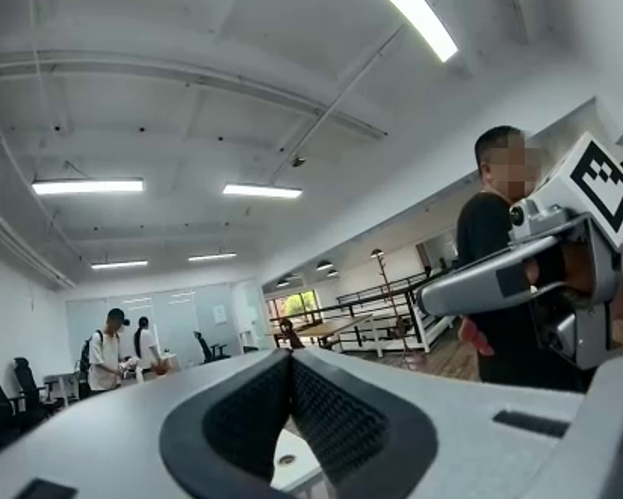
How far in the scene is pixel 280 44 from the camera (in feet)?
5.380

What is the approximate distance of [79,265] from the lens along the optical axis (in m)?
3.916

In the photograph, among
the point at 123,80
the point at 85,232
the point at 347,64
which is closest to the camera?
the point at 123,80

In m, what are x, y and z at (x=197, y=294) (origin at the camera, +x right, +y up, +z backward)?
(-2.968, -1.193, -5.495)

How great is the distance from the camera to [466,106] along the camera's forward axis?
7.947 ft

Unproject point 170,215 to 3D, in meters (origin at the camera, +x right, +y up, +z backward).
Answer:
(-2.961, 0.709, -4.244)

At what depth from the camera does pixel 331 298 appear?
645.6 cm

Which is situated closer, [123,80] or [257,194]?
[123,80]

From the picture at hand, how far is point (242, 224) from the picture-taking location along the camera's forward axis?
587.8 cm

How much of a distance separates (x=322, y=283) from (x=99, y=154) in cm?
575.0

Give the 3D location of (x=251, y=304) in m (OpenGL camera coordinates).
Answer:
(-1.639, -1.544, -6.102)

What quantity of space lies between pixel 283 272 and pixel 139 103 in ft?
15.783

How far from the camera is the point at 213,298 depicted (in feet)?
18.721

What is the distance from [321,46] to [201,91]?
133.3cm

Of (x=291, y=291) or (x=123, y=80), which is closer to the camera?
(x=123, y=80)

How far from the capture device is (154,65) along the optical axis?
1.265 metres

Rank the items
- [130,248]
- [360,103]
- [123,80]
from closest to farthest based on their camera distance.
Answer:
[123,80]
[360,103]
[130,248]

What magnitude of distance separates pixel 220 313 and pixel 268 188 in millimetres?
4172

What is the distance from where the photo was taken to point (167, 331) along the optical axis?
187.47 inches

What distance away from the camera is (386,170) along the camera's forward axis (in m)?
3.493

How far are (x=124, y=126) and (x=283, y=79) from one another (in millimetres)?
1918

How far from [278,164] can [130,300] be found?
4721 millimetres

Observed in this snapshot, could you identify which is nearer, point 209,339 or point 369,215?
point 369,215
